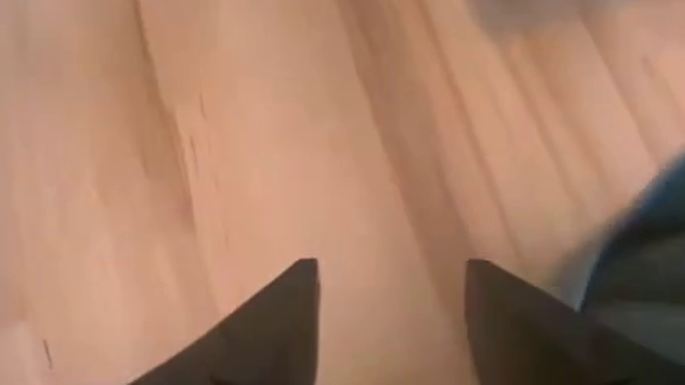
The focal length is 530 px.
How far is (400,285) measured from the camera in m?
0.281

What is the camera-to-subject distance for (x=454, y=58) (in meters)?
0.316

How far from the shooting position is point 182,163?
0.297 metres

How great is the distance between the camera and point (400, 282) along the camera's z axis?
281mm

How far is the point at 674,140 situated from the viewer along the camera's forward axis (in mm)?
305

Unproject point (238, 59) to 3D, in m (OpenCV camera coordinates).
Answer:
(-0.061, -0.078, 0.314)

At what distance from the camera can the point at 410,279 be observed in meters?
0.281

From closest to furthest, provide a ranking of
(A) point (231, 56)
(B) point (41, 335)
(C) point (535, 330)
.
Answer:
1. (C) point (535, 330)
2. (B) point (41, 335)
3. (A) point (231, 56)

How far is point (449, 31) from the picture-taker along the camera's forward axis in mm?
321

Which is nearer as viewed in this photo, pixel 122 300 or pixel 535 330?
pixel 535 330

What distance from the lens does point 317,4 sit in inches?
12.79

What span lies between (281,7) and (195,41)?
0.055m

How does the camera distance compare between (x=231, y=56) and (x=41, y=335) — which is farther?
(x=231, y=56)

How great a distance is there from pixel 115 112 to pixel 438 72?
18.8cm

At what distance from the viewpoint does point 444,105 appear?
0.308 metres

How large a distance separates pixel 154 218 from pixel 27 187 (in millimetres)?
74

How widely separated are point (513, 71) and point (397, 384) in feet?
0.624

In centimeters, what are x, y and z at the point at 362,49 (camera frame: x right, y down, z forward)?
(1.3, -8.5, 31.7)

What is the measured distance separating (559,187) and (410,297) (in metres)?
0.105

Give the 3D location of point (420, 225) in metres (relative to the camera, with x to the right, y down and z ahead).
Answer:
(0.043, 0.018, 0.289)

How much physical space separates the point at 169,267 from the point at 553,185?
21.4cm

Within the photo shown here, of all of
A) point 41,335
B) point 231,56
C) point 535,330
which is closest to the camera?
point 535,330
